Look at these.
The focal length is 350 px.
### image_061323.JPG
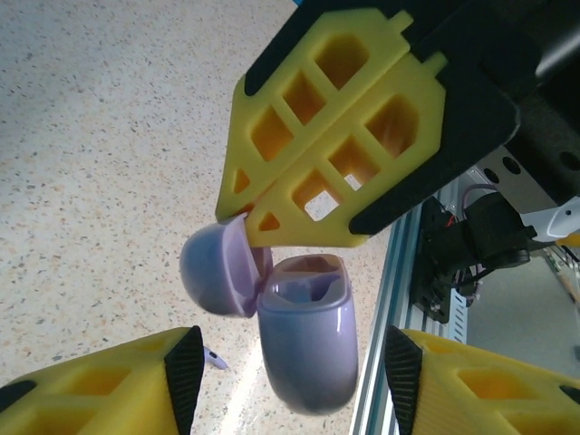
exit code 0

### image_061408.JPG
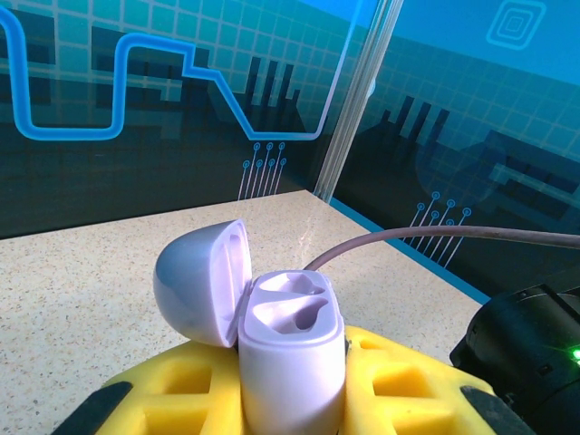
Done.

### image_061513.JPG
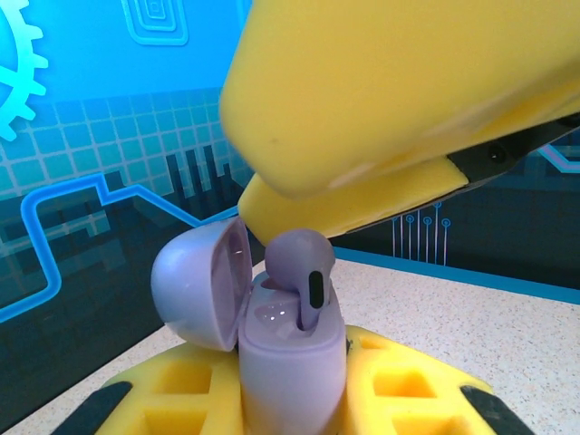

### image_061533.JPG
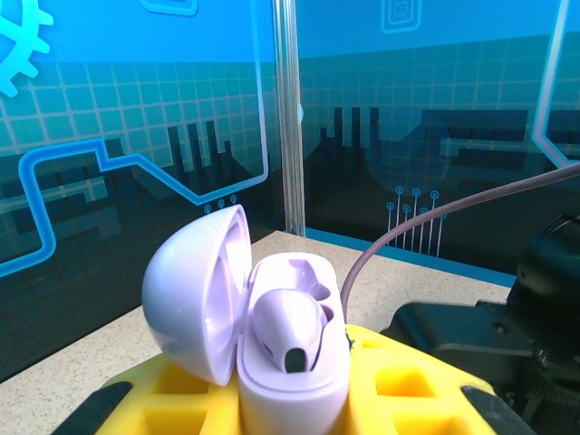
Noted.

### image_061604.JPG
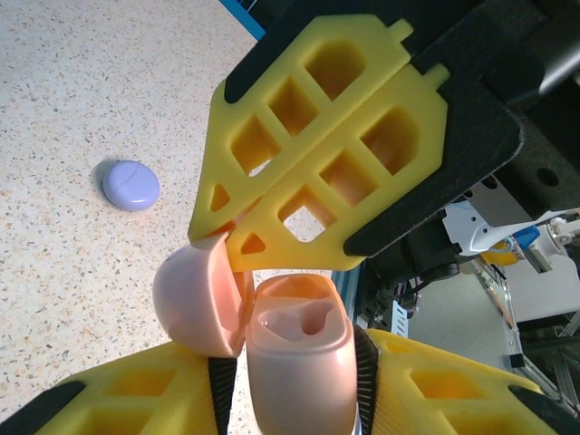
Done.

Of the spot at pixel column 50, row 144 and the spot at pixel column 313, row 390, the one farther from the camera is the spot at pixel column 50, row 144.
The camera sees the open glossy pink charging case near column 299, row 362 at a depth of 61 mm.
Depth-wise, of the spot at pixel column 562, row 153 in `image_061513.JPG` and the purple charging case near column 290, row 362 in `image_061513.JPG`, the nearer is the purple charging case near column 290, row 362 in `image_061513.JPG`.
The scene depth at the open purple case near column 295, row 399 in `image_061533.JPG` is 54 mm.
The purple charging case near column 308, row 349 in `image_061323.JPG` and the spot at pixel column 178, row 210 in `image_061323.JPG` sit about 267 mm from each other.
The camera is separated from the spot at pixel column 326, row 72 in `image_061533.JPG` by 767 mm.
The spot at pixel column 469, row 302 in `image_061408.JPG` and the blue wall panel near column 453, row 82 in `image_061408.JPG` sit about 439 mm from each other.
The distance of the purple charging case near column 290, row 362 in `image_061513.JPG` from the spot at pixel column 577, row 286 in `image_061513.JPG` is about 748 mm.
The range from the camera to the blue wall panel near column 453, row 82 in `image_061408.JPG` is 714 mm.
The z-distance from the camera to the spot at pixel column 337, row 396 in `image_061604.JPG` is 62 mm.
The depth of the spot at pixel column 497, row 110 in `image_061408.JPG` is 668 mm.
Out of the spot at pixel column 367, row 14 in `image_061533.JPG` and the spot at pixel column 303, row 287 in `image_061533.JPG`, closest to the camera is the spot at pixel column 303, row 287 in `image_061533.JPG`.
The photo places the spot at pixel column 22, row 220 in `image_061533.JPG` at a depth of 469 mm.
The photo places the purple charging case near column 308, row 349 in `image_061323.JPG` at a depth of 74 mm.
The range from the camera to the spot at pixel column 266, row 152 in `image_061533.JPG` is 835 mm.
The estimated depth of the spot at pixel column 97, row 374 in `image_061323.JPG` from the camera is 68 mm.
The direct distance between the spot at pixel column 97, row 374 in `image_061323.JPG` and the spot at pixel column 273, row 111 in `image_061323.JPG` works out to 69 mm.
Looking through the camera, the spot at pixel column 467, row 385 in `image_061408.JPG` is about 61 mm away.
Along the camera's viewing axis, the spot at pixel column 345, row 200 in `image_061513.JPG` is 94 mm out.
